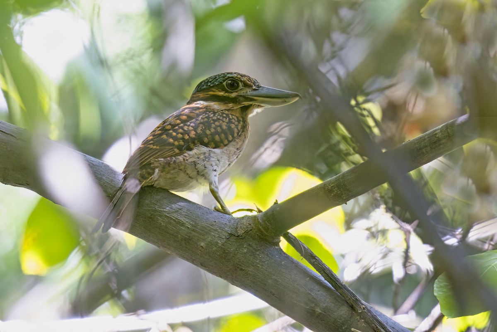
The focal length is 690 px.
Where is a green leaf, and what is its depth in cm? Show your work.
Pixel: (47, 238)
Edge pixels: (32, 274), (60, 206)
Size in the image = √((60 − 32)² + (274 − 206)²) = 74 px
Real size ≈ 7.5 cm
Distance from the camera = focal length × real size / size in the image = 690 × 7.5 / 74 = 69.9 cm
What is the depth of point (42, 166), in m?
0.637
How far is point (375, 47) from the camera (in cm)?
76.6
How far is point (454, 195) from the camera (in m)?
0.714
